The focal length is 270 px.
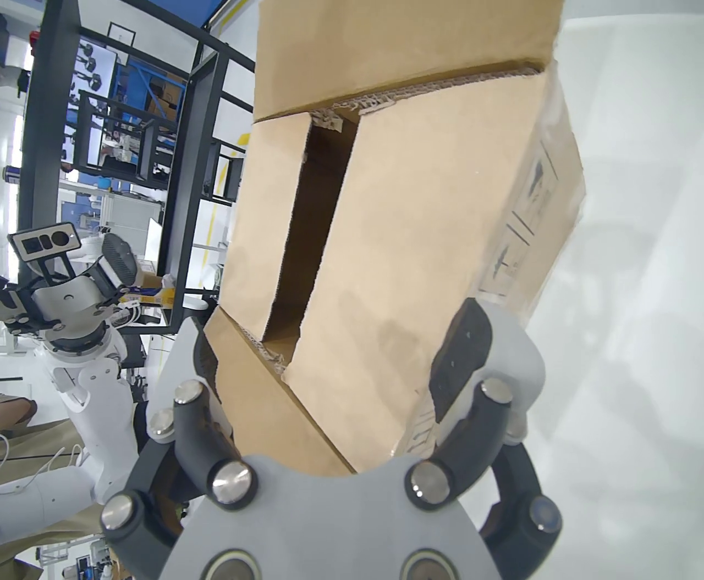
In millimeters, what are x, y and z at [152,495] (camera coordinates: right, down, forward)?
(-49, 52, 63)

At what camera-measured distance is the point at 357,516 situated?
60 millimetres

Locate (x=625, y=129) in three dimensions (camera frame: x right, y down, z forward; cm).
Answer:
(22.6, -12.9, 19.0)

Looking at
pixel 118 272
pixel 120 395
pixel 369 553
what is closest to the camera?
pixel 369 553

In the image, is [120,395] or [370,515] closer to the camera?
[370,515]

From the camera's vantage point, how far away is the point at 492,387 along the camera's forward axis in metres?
0.065

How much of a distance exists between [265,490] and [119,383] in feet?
1.584

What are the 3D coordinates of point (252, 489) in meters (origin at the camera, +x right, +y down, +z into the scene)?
(-0.022, 0.047, 0.061)

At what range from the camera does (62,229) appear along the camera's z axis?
1.000ft

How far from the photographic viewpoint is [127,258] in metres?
0.274

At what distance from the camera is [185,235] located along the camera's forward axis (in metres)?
0.719

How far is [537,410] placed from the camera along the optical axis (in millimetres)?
233

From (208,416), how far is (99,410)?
0.485 m

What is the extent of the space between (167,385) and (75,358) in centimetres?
37.3

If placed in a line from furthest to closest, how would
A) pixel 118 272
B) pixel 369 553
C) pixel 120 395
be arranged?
pixel 120 395
pixel 118 272
pixel 369 553

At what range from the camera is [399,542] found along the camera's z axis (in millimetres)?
58

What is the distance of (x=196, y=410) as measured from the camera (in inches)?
2.68

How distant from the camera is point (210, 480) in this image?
6.3 cm

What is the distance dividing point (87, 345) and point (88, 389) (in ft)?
0.302

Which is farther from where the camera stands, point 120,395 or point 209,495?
point 120,395

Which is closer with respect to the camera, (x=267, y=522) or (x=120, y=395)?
(x=267, y=522)

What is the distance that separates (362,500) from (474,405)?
3.5cm

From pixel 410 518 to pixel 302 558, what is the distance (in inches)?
1.02
